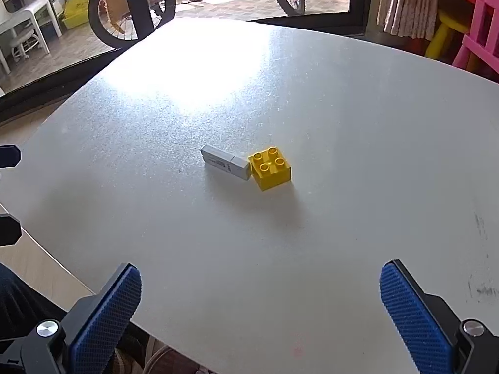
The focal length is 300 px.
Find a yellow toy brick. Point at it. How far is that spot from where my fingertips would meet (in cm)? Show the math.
Where the fingertips would meet: at (261, 266), depth ≈ 12.9 cm
Yellow toy brick: at (271, 169), depth ≈ 28.3 cm
Forward = object depth - fingertip depth = 28.3 - 12.9 = 15.4 cm
Right of the fingertips ≈ 1.1 cm
Down from the fingertips ≈ -4.9 cm
Total distance = √(forward² + right² + down²) = √(15.4² + 1.1² + (-4.9)²) = 16.2 cm
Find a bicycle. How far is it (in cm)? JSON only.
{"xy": [109, 25], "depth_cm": 138.2}
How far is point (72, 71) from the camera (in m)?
1.244
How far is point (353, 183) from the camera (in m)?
0.290
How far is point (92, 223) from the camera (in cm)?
28.3
